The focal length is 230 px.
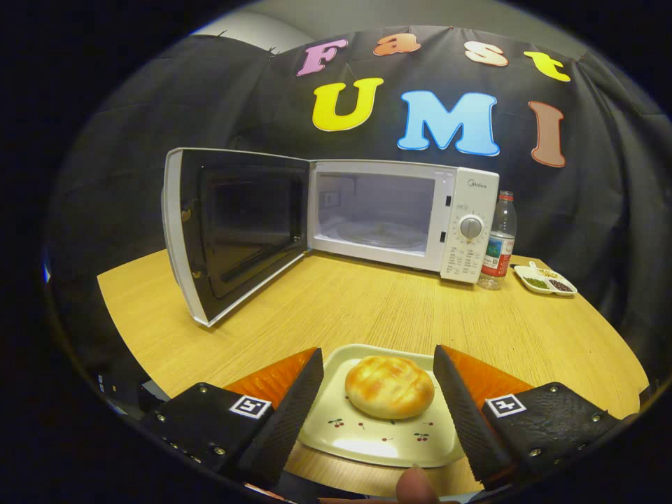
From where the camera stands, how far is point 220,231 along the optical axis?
28.0cm

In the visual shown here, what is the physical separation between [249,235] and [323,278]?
170mm

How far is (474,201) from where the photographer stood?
33.8 cm

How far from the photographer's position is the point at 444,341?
25.2 cm

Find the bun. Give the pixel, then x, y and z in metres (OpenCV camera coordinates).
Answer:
(390, 386), at (0.036, 0.116, 0.140)

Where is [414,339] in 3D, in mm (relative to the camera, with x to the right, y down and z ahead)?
(96, 130, 262)

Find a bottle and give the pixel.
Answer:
[498, 241]

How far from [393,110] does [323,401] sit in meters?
0.92

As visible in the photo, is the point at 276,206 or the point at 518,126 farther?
the point at 518,126

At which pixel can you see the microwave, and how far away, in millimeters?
[374,217], 560 millimeters

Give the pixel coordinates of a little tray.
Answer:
[374, 437]

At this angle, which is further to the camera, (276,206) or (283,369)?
(276,206)

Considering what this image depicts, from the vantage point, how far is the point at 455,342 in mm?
247

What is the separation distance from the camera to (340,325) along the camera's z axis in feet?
0.99

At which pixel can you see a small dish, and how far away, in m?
(545, 280), 0.369 m

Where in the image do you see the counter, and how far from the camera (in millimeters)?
[360, 309], 338 millimeters

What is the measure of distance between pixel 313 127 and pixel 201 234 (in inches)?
32.00

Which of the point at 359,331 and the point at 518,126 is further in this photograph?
the point at 518,126

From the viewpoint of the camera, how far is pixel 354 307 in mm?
343

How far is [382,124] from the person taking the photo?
0.70 metres

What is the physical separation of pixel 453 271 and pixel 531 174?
542mm

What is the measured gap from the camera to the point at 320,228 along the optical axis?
1.795 feet

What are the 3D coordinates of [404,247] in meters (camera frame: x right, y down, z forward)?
(0.151, -0.012, 0.488)
